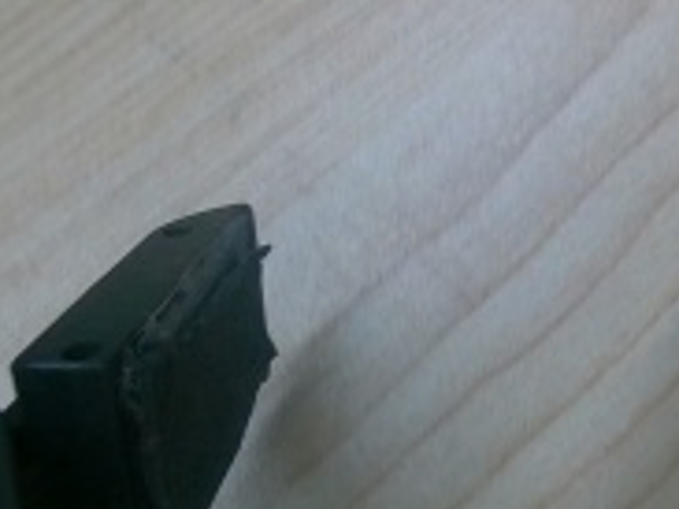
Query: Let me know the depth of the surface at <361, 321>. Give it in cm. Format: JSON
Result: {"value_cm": 11.4}
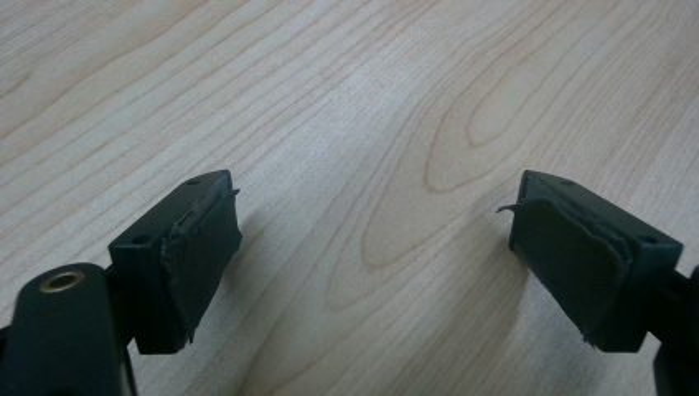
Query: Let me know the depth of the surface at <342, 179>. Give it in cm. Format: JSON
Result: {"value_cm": 11.0}
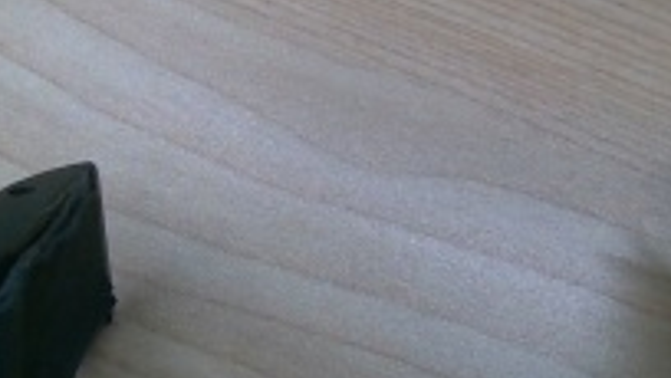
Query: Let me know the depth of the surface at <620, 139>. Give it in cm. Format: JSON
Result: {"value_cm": 11.5}
